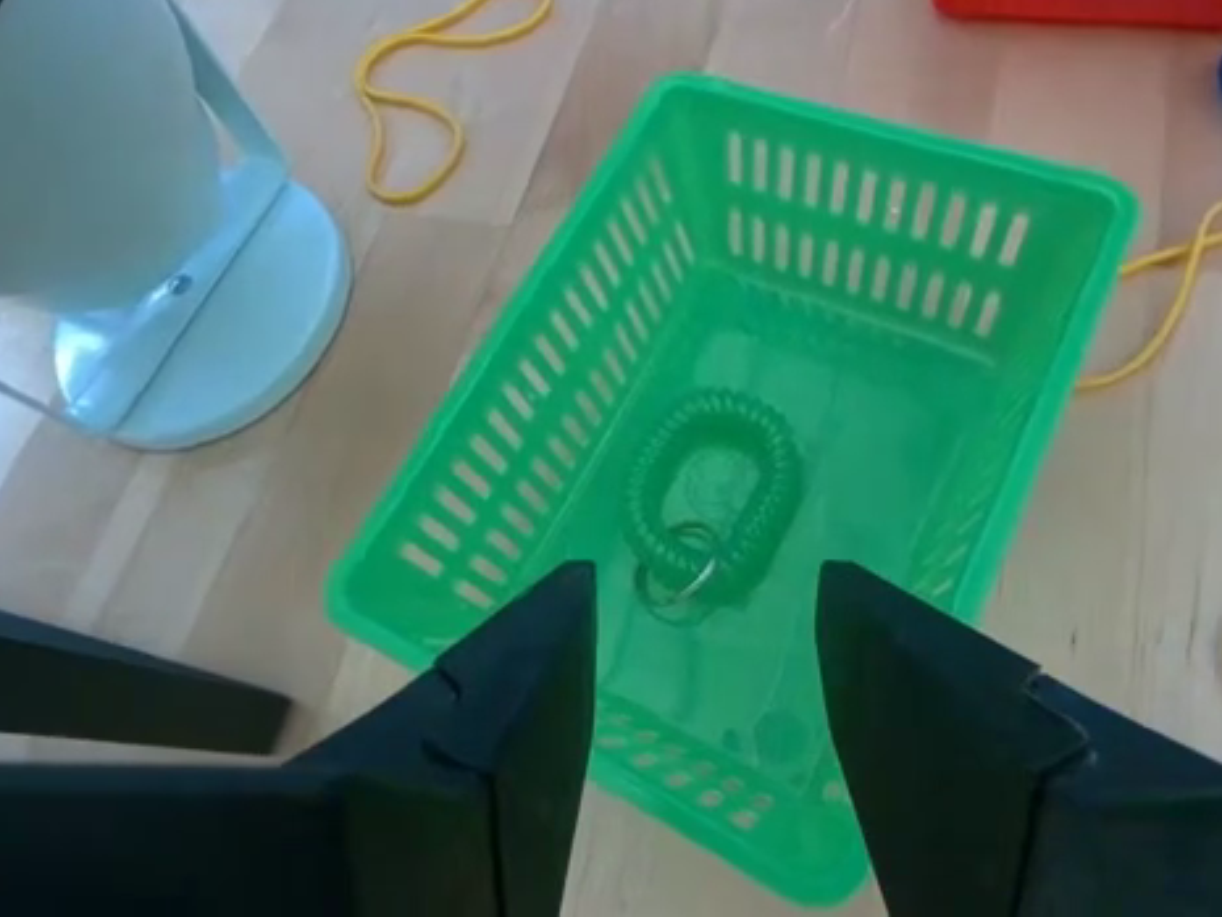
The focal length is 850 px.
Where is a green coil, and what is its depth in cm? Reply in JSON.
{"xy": [702, 566], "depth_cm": 20.6}
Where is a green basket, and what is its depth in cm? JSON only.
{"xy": [837, 264], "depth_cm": 22.5}
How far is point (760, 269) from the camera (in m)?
0.241
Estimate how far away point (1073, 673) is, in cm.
18.9
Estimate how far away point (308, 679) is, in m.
0.225
